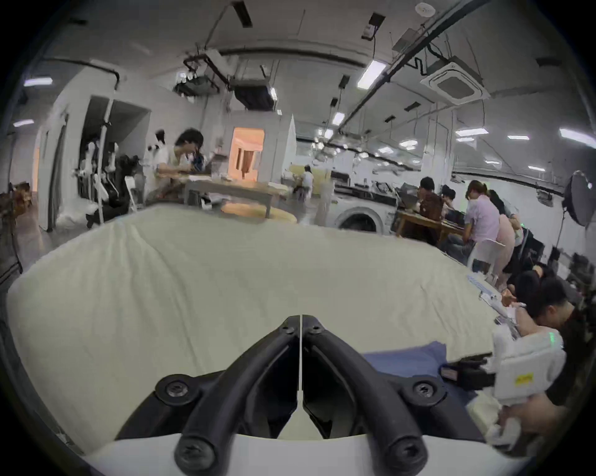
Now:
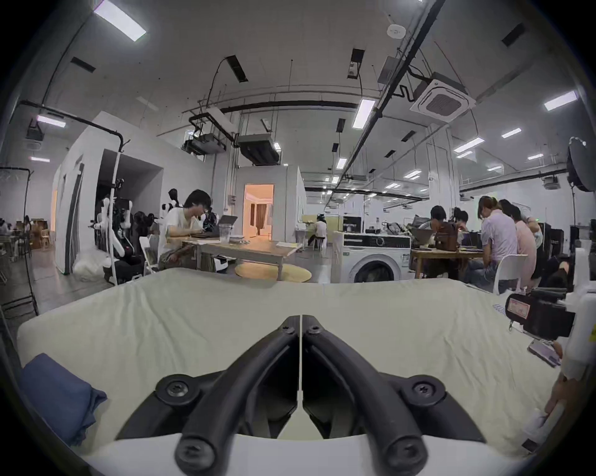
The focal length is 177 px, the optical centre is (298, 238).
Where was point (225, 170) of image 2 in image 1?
[216, 113]
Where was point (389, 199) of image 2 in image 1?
[380, 163]
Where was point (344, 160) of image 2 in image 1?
[341, 116]
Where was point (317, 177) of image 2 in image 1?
[310, 128]
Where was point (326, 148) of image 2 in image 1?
[324, 101]
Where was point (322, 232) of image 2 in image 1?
[308, 182]
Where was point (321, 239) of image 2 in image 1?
[306, 189]
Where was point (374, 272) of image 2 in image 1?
[357, 223]
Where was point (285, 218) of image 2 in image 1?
[272, 165]
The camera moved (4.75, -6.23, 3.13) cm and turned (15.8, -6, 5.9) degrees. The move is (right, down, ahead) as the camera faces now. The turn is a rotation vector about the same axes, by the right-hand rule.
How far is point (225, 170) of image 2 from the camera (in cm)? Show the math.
Match in image 1: (216, 113)
Lens distortion: too large to triangulate
Depth ≈ 552.4 cm
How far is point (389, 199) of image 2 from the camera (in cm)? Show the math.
Match in image 1: (380, 163)
Lens distortion: too large to triangulate
Depth ≈ 753.3 cm
